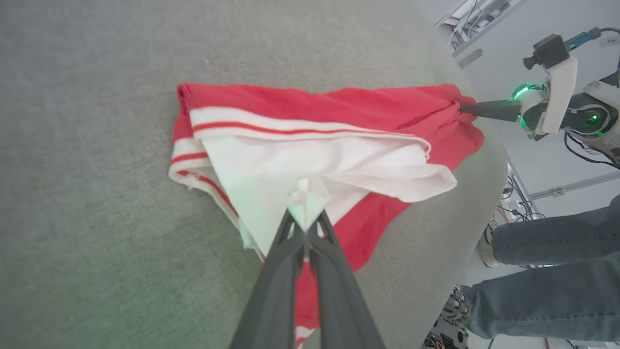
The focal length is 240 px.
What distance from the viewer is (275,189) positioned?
0.14 m

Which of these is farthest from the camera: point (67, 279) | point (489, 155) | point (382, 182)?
point (489, 155)

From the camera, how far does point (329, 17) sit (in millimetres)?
297

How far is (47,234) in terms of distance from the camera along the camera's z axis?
10.5 centimetres

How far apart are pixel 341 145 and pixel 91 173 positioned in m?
0.16

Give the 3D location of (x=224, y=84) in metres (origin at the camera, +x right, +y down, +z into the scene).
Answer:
(-0.063, -0.062, 0.180)

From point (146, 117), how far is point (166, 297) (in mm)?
105

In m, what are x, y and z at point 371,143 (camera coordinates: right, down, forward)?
(0.057, -0.020, 0.211)

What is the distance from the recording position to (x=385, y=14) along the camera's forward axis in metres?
0.38

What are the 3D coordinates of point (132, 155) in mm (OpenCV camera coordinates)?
(-100, -6, 134)

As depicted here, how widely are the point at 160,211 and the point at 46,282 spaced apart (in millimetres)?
55

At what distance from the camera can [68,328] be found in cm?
9.7

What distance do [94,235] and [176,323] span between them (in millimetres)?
60

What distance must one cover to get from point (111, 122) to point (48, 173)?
0.04 m

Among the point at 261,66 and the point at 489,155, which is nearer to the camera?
the point at 261,66

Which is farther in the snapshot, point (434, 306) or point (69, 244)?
point (434, 306)

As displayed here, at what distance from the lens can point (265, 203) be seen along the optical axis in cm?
13.8

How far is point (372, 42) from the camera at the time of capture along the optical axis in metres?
0.32

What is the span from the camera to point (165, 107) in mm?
153

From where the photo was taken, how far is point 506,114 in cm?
35.5

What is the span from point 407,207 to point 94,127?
10.02 inches

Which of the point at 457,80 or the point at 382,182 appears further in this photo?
the point at 457,80

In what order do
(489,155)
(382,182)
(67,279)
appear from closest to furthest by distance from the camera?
(67,279) < (382,182) < (489,155)
